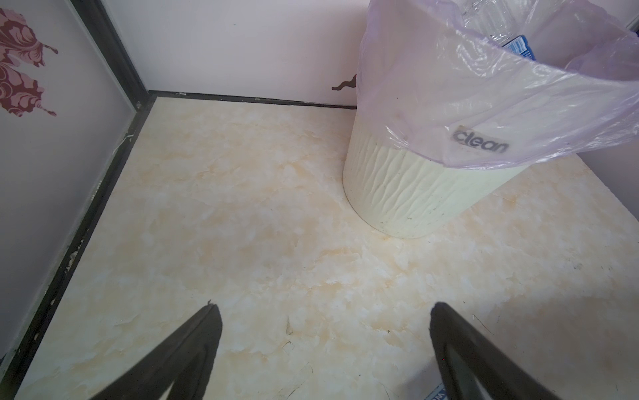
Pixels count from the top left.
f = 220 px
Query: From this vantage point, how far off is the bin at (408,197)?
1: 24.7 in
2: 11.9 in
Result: 2
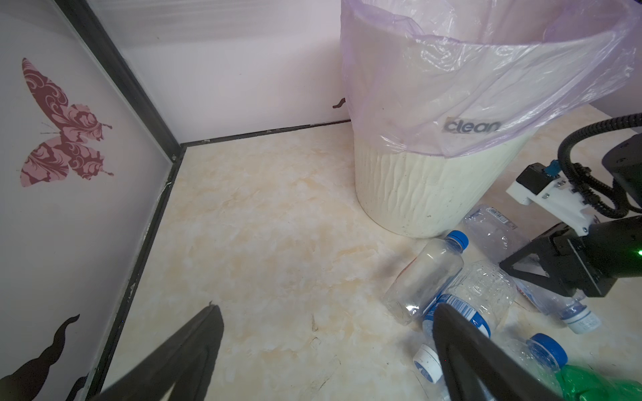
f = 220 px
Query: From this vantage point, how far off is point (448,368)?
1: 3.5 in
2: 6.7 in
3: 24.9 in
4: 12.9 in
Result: 1
